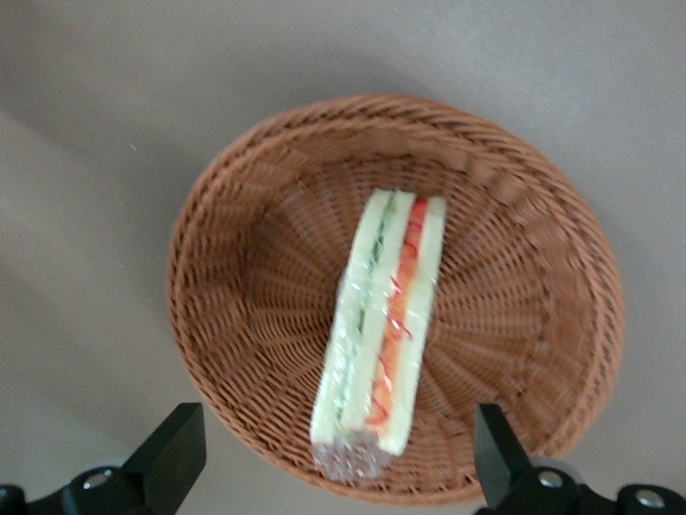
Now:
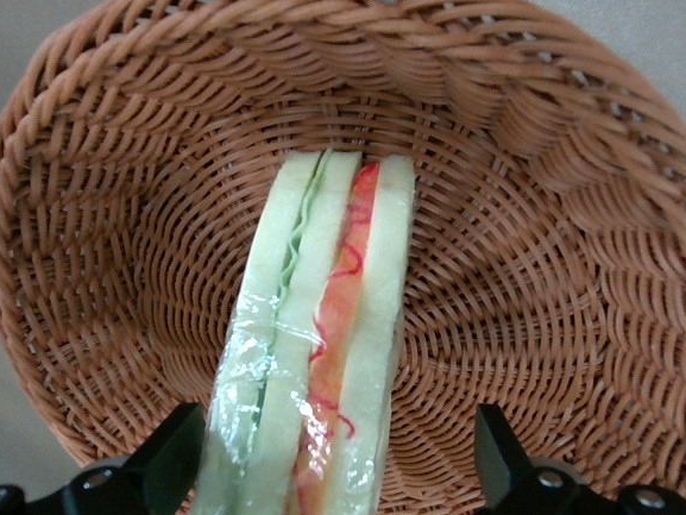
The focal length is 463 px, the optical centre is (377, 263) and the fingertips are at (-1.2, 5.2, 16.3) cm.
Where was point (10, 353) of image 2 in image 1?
[172, 299]
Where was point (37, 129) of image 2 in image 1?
[243, 165]
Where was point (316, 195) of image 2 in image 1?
[392, 215]
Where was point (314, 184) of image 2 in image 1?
[390, 209]
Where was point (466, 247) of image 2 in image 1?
[468, 251]
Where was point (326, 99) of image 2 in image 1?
[395, 160]
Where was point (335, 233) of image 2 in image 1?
[402, 235]
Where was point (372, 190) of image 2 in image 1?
[423, 214]
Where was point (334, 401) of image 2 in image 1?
[402, 321]
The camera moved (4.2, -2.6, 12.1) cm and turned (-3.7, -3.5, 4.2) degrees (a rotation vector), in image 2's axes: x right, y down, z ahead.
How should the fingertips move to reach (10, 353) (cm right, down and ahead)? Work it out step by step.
In image 1: (172, 299)
Lens distortion: small
Corrected for the turn = (172, 299) rotated by (3.7, 3.5, -4.2) degrees = (208, 282)
Shift in x = 208 - 10 = 198 px
Pixels from centre = 208 - 377 = -169 px
Depth = (focal length * move right - pixels from centre * move ahead) / shift = (463 * 4.2 - (-169) * 12.1) / 198 = (1944.6 - (-2044.9)) / 198 = 3989.5 / 198 = 20.1 cm
Right of the camera ≈ -16.1 cm
Down from the camera ≈ 4.0 cm
From the fingertips = (right, down, depth) - fingertips = (-16.1, 4.0, 20.1) - (-1.2, 5.2, 16.3) = (-14.9, -1.2, 3.8) cm
Between the fingers? no
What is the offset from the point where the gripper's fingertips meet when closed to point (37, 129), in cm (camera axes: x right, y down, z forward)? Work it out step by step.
In image 1: (243, 165)
Lens distortion: small
Corrected for the turn = (243, 165) rotated by (3.7, 3.5, -4.2) degrees = (264, 144)
Shift in x = 264 - 37 = 227 px
Pixels from centre = 264 - 377 = -113 px
Depth = (focal length * move right - pixels from centre * move ahead) / shift = (463 * 4.2 - (-113) * 12.1) / 227 = (1944.6 - (-1367.3)) / 227 = 3311.9 / 227 = 14.6 cm
Right of the camera = (x - centre x) * depth / focal length = (37 - 377) * 14.6 / 463 = -10.7 cm
Down from the camera = (y - centre y) * depth / focal length = (129 - 263) * 14.6 / 463 = -4.2 cm
From the fingertips = (right, down, depth) - fingertips = (-10.7, -4.2, 14.6) - (-1.2, 5.2, 16.3) = (-9.5, -9.4, -1.7) cm
Between the fingers? no
